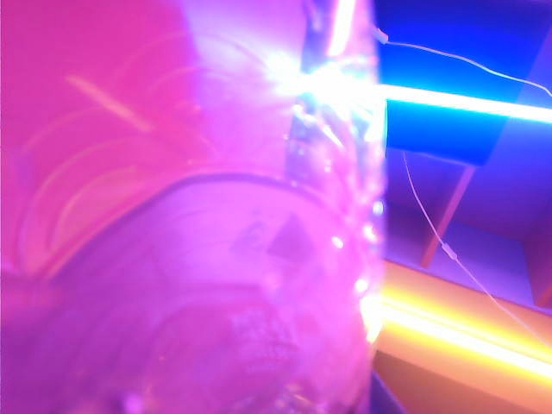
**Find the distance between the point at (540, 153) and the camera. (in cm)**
139.2 cm.

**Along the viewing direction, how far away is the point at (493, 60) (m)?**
0.971 m.

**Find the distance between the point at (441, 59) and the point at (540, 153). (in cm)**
66.0 cm.

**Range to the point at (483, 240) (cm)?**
168.0 cm.

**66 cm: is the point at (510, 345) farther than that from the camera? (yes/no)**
Yes.

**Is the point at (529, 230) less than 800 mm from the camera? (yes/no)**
No.

